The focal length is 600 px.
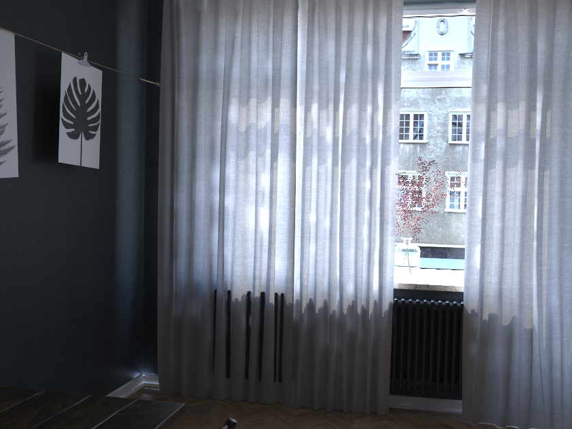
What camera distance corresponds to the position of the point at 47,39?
3.21 m

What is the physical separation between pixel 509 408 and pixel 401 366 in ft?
2.28

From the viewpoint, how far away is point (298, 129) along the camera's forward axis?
3.90 meters

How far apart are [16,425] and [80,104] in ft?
6.81

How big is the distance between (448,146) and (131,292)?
2.40 metres

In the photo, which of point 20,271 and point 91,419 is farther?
point 20,271

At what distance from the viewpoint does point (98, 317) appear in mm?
3780

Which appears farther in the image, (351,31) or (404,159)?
(404,159)

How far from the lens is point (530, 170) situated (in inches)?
140

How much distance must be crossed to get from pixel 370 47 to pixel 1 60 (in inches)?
83.7

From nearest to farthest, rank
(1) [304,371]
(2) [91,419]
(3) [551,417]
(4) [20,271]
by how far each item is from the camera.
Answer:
(2) [91,419], (4) [20,271], (3) [551,417], (1) [304,371]

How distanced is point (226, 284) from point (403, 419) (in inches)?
56.8

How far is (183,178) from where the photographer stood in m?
4.13

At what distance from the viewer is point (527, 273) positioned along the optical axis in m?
3.57

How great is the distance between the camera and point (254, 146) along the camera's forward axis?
4.02 meters

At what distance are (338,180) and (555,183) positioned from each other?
1311 millimetres

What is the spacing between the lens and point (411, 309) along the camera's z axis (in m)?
3.79

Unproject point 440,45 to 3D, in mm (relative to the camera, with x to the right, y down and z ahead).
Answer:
(1052, -1146, 4080)

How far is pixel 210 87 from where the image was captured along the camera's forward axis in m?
4.02

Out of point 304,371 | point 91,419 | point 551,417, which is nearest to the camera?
point 91,419

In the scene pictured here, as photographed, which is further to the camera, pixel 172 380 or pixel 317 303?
pixel 172 380

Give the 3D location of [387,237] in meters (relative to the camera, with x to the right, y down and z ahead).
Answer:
(0.64, 0.15, 3.77)

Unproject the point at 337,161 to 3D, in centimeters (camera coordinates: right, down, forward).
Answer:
(33, -34, 382)
